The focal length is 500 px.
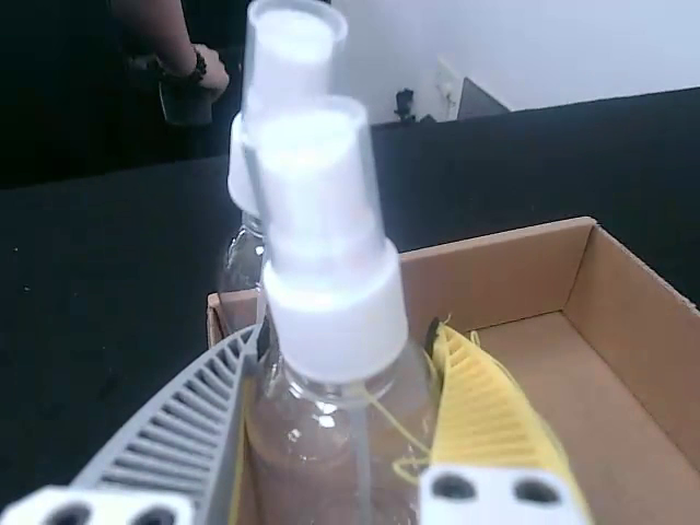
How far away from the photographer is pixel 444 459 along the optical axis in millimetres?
87

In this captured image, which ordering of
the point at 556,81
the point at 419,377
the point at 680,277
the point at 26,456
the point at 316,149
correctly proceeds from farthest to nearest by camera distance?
the point at 556,81, the point at 680,277, the point at 26,456, the point at 419,377, the point at 316,149

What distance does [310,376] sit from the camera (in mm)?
95

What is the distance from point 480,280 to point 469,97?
1100mm

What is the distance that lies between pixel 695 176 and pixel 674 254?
103mm

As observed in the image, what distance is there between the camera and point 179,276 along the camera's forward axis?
0.277 metres

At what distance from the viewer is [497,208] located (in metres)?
0.323

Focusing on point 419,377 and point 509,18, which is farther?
point 509,18

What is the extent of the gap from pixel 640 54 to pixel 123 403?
2.658ft

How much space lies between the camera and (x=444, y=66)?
1.275 metres

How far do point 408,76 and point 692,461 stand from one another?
4.453ft

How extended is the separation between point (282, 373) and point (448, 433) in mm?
35

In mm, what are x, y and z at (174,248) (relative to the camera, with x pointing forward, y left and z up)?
(297, 97, 4)

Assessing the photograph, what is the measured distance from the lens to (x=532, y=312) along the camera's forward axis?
23.0 centimetres

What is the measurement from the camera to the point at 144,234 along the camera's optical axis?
0.308 m

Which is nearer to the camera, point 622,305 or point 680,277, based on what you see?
point 622,305

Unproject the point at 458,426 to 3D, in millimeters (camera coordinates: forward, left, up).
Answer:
(95, -23, -32)

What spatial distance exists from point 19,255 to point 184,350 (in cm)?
13.9

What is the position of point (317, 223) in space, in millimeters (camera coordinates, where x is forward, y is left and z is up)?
(79, 3, 5)

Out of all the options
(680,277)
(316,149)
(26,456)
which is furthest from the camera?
(680,277)

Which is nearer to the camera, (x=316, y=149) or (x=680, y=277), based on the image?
(x=316, y=149)

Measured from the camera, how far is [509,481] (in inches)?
3.01

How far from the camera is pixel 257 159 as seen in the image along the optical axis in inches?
3.07
